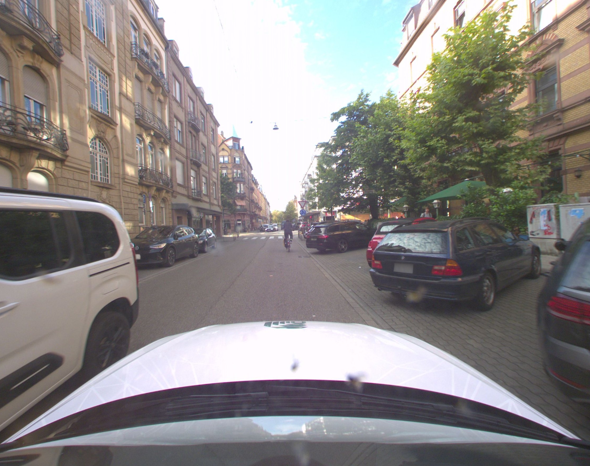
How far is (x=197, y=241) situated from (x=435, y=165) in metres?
11.8

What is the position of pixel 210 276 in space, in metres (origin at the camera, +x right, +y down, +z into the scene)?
(-2.58, 1.30, 7.67)

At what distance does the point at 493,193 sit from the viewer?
10909 mm

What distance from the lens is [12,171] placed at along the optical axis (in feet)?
25.0

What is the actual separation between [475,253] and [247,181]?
67045mm

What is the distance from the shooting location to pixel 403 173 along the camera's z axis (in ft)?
53.1

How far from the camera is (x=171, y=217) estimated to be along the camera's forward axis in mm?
18960

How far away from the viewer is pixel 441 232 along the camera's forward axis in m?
6.47

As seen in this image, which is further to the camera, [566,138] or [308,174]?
[308,174]

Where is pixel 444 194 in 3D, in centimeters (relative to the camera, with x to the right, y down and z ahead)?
(781, -201, 1393)

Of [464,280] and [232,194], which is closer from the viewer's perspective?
[464,280]

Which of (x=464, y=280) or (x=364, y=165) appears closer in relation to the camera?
(x=464, y=280)

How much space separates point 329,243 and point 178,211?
13.5 metres

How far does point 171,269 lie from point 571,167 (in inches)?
636

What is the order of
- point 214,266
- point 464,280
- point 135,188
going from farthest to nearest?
point 135,188 → point 214,266 → point 464,280

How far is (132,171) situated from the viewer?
13596 mm

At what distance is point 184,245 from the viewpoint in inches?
424

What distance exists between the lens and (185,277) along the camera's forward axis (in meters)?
7.61

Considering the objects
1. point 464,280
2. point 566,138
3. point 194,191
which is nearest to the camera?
point 464,280

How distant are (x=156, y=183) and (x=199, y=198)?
353 inches

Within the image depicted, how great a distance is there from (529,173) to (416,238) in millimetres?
8814

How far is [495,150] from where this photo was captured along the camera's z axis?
1001 cm

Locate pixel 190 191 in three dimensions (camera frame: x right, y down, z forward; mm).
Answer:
(-9637, -3739, 22906)
